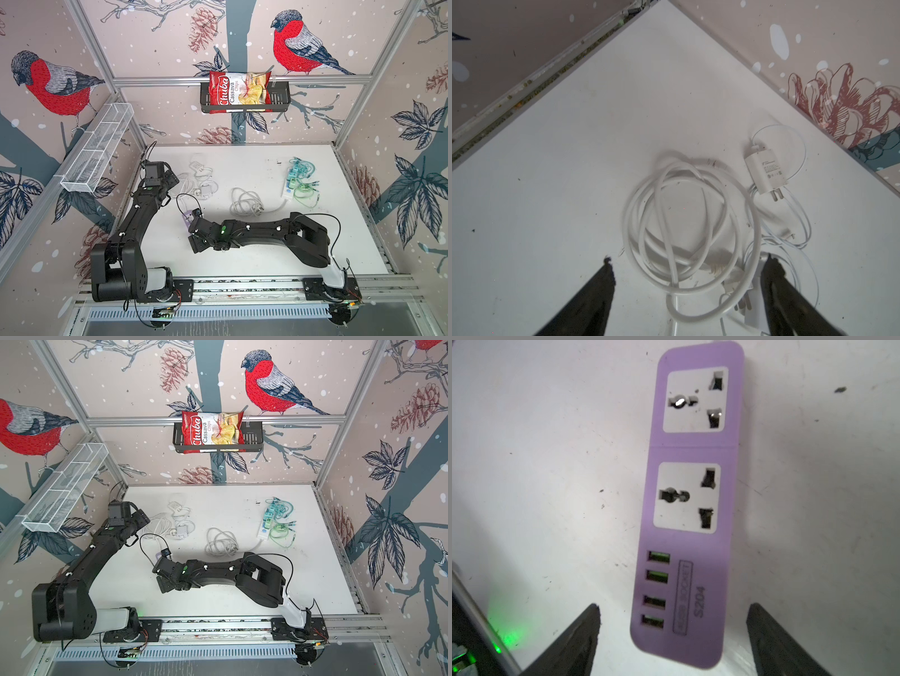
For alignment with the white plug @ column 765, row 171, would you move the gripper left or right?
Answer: Right
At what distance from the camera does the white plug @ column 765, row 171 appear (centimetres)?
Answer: Around 28.2 cm
